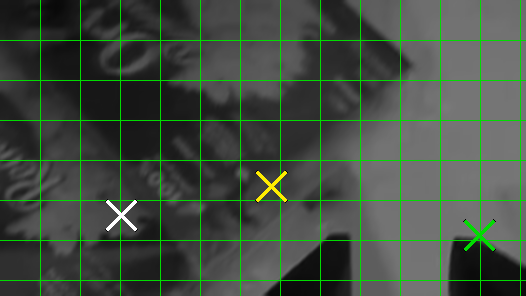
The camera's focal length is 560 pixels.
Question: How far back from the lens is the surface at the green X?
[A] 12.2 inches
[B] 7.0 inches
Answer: B

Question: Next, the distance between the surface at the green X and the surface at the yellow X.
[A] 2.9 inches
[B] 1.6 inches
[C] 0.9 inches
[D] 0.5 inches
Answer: A

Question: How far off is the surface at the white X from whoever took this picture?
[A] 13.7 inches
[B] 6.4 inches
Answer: B

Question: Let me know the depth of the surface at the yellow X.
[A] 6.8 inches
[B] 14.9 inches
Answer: A

